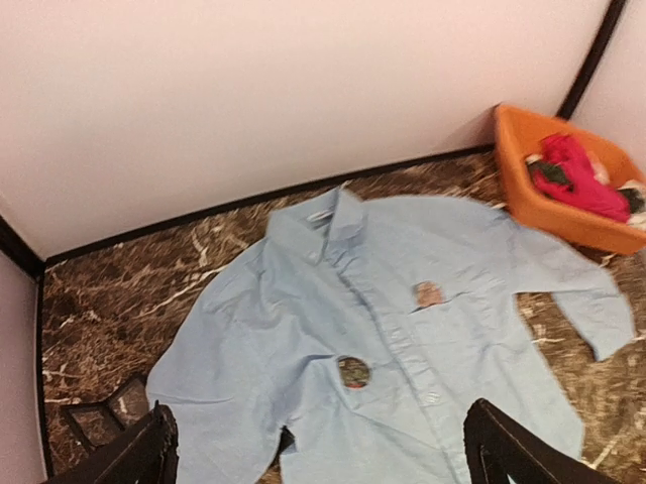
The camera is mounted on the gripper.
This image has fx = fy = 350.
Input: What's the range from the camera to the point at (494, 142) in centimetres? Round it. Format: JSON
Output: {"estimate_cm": 69}
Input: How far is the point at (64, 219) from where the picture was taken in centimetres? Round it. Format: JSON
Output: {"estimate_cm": 46}
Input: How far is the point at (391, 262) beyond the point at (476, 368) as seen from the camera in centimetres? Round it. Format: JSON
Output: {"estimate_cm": 9}
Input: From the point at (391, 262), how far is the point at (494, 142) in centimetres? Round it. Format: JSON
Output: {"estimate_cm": 44}
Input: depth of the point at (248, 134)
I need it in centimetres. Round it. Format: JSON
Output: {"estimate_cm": 48}
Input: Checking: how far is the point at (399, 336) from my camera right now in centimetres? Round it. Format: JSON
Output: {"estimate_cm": 43}
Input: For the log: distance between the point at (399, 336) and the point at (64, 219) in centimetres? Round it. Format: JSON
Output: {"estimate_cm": 54}
